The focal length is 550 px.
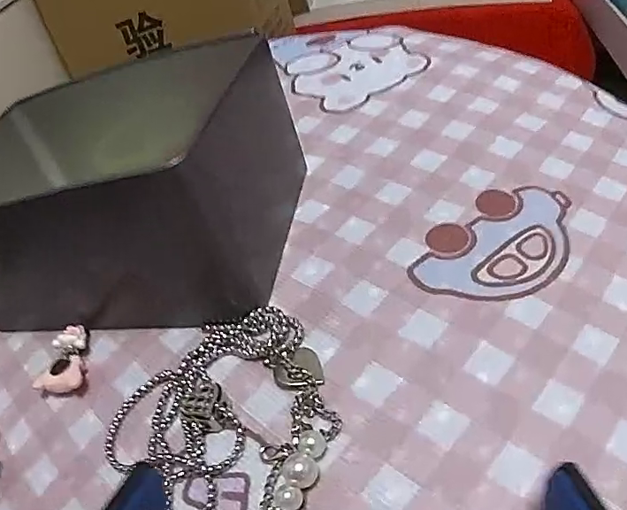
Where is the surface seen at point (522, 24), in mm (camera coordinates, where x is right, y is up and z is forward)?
(513, 601, 1234)

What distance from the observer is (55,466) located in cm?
16.4

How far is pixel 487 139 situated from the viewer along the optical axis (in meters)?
0.228

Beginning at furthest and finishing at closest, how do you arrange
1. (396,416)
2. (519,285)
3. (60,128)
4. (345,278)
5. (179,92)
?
(60,128) → (179,92) → (345,278) → (519,285) → (396,416)

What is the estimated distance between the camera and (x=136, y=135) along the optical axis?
0.250 metres

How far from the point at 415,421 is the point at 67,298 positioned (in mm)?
135

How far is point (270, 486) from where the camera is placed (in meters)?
0.141

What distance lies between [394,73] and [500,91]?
5.9 centimetres

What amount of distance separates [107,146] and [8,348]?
107 mm

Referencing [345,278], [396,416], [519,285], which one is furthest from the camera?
[345,278]

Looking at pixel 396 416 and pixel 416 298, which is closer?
pixel 396 416

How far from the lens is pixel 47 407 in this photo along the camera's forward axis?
0.184 meters

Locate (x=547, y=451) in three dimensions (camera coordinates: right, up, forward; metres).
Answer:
(0.062, -0.051, 0.128)

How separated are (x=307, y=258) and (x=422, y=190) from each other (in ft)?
0.176

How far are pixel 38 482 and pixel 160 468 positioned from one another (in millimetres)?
51

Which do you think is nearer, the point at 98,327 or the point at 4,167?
the point at 98,327

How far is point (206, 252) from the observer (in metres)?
0.164

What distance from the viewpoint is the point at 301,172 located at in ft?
0.766

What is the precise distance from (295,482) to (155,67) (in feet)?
0.581

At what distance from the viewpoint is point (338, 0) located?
1364 millimetres

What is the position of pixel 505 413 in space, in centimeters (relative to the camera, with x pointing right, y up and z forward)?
(5.3, -4.3, 14.0)

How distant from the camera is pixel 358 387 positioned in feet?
0.518

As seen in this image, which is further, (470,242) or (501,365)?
(470,242)
